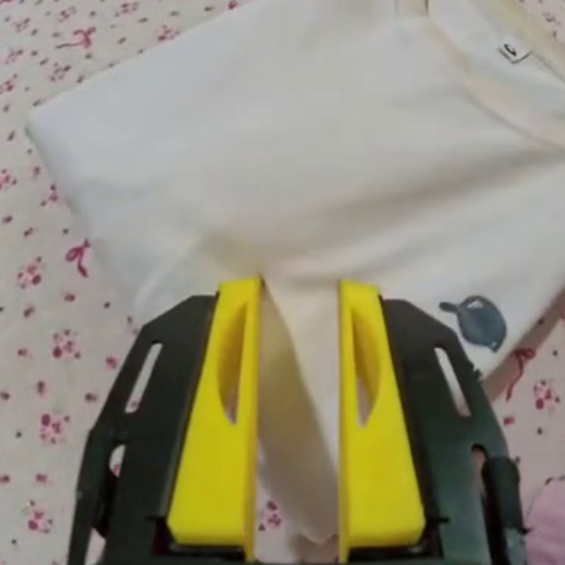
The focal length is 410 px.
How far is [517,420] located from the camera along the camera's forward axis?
0.21 meters

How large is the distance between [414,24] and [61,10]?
0.971 feet

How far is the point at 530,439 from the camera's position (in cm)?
20.3

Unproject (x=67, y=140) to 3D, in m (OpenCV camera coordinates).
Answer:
(-0.120, -0.079, 0.204)

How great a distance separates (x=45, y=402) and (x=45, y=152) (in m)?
0.14

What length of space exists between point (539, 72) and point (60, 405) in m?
0.38

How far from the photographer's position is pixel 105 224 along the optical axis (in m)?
0.19

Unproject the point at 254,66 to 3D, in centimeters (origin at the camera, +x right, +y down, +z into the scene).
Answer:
(-1.8, -12.8, 22.5)

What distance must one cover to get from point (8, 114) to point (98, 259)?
0.15 metres

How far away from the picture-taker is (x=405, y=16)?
24.8 cm

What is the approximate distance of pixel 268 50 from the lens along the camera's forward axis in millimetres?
230

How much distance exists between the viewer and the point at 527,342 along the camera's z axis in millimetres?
218

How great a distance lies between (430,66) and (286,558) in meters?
0.30

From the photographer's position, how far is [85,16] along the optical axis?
0.28m

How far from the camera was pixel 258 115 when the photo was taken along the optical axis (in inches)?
8.25

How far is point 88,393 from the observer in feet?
0.68

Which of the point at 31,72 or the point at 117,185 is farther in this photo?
the point at 31,72

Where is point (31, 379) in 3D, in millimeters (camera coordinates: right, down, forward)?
(-145, 55, 207)
